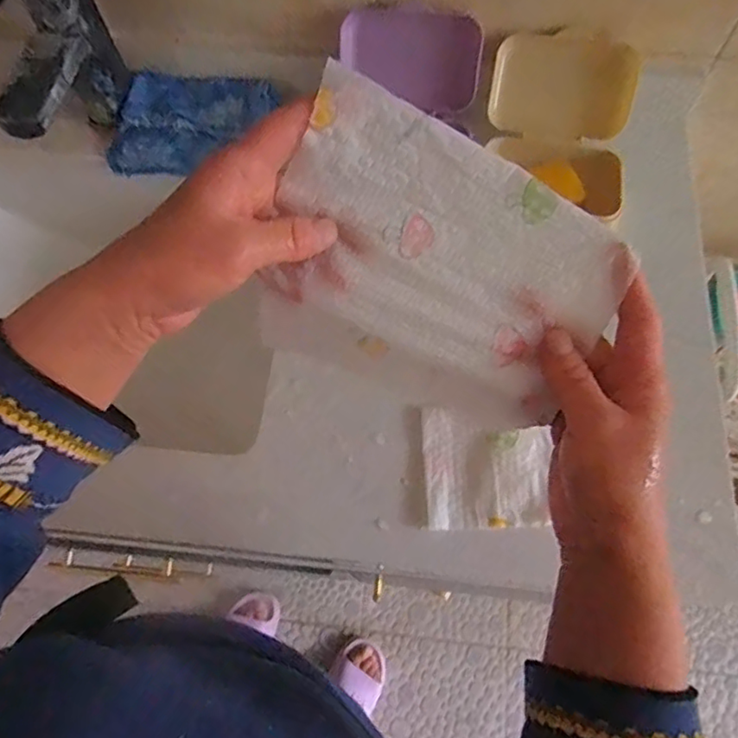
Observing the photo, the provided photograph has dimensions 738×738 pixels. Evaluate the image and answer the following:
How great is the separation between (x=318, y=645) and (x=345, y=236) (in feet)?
3.49

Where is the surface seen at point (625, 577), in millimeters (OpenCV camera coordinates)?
(122, 100, 273)

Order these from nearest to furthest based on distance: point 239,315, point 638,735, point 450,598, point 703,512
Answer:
point 638,735 → point 703,512 → point 239,315 → point 450,598

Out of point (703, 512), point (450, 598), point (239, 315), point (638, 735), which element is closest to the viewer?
point (638, 735)

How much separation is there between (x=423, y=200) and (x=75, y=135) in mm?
542

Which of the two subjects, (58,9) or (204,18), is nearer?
(58,9)

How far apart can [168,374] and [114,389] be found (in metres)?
0.24

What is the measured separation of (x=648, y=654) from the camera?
10.35 inches

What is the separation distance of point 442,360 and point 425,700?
3.396 ft

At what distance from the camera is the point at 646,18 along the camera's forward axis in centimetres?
50.9

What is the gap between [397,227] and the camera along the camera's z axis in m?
0.30

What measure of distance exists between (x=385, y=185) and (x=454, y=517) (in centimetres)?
26.1

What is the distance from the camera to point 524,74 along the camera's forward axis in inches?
21.57

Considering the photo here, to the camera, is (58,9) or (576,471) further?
(58,9)

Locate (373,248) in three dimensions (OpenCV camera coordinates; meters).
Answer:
(0.003, -0.064, 0.304)

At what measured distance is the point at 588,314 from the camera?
0.995ft

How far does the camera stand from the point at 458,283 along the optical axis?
0.31 meters

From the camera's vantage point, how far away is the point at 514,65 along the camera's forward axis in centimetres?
54.5

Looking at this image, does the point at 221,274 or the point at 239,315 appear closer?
the point at 221,274

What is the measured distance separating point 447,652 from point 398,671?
10.4cm

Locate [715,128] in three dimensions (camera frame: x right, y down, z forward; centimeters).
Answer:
(37.9, -26.3, 62.5)

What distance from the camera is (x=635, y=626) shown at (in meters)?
0.27

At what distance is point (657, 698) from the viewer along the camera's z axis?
26.2cm
